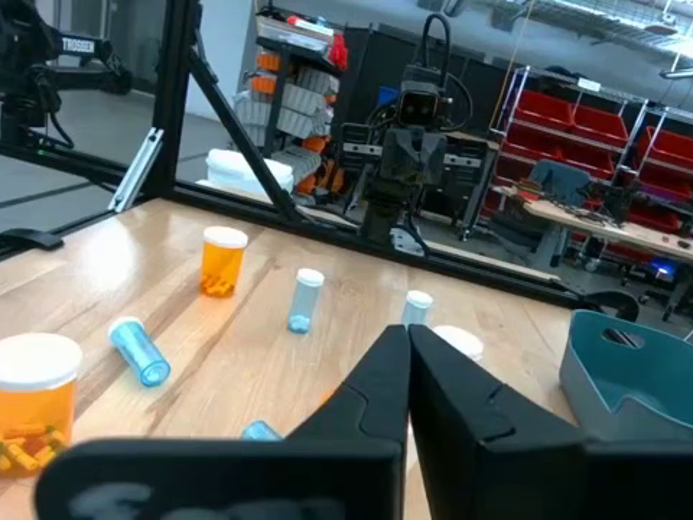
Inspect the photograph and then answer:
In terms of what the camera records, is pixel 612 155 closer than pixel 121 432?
No

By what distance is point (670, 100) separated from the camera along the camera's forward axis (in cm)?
438.3

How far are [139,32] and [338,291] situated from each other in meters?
4.745

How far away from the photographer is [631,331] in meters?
0.508

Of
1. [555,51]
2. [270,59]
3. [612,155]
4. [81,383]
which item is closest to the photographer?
[81,383]

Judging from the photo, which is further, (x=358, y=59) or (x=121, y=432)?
(x=358, y=59)

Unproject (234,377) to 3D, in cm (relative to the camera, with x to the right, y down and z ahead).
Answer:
(-9.1, 9.6, 38.3)

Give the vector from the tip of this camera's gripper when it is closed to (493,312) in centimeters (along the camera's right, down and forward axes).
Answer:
(19.6, 5.6, 55.3)

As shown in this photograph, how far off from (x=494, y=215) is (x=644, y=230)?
1.103 metres

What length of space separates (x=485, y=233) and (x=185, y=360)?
3768mm

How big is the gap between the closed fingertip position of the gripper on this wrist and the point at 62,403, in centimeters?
23.3

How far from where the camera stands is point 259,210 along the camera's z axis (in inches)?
30.49

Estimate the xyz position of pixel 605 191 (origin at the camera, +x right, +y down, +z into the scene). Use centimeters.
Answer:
(167.5, -44.3, 296.6)

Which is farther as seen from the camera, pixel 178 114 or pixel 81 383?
pixel 178 114

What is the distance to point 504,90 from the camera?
4.028 m

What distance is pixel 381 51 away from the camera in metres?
3.313

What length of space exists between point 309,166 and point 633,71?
352.3 cm

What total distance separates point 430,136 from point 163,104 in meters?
0.417

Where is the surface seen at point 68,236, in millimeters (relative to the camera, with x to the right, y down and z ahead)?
(-323, -28, 551)

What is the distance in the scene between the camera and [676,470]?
3.4 centimetres

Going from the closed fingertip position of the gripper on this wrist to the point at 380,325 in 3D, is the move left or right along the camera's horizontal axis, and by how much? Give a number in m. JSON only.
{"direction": "right", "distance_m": 0.026}

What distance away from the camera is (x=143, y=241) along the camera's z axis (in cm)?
58.8

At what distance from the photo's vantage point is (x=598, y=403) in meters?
0.389

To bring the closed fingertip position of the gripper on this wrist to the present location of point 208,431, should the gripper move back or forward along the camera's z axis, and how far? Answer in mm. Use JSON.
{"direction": "forward", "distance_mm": 212}

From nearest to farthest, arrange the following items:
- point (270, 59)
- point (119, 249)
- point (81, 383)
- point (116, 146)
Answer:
point (81, 383)
point (119, 249)
point (270, 59)
point (116, 146)

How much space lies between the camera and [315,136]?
9.960 ft

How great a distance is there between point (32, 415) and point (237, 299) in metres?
0.268
